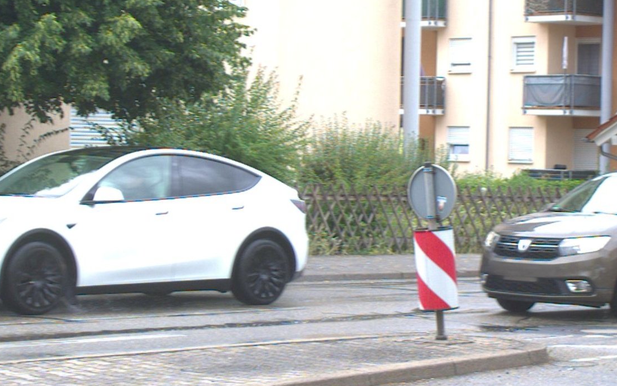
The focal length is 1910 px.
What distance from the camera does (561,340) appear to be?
16.8 meters

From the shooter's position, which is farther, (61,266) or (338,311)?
(338,311)

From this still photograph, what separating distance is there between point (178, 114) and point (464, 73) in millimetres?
34890

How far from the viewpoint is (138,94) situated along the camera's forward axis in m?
26.0

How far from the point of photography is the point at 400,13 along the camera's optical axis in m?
36.4

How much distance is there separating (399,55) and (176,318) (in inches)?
744

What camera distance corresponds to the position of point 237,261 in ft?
63.8

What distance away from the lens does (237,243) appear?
19452mm

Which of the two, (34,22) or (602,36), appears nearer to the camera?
(34,22)

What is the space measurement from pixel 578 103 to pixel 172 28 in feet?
112

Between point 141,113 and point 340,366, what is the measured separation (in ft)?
46.1

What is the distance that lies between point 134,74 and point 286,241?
4432 mm

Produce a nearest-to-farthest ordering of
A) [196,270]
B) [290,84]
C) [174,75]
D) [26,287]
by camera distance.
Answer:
1. [26,287]
2. [196,270]
3. [174,75]
4. [290,84]

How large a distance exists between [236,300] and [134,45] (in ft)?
13.3

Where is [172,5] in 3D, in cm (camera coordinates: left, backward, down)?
(165, -2332, -226)

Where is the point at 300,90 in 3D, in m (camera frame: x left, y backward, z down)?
(0.13, -34.65, -1.83)

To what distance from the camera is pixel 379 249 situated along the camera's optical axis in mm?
28389

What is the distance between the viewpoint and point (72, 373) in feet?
39.4

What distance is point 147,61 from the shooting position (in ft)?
76.6

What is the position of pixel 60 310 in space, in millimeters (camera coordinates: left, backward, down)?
(2344, -18059, 1104)

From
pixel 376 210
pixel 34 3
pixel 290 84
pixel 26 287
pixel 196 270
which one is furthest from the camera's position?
pixel 290 84

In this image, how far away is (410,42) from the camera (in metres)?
36.7

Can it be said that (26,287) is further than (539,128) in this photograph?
No
